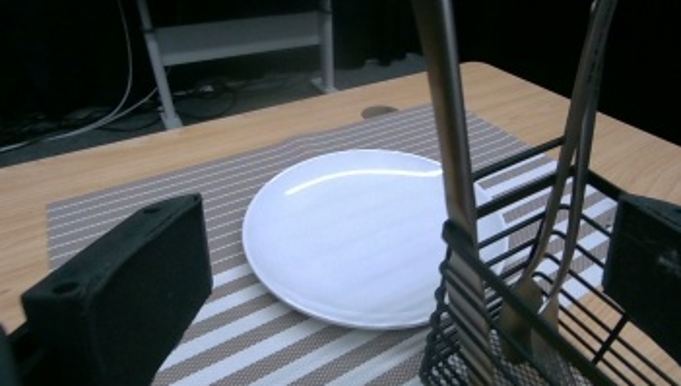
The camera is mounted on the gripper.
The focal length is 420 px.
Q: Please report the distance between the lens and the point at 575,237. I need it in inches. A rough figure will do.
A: Approx. 7 inches.
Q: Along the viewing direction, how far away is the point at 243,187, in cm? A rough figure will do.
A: Approx. 39 centimetres.
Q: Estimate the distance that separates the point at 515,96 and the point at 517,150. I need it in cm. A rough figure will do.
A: Approx. 15 centimetres.
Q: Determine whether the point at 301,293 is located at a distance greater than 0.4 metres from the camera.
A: No.
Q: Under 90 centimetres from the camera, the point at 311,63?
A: No.
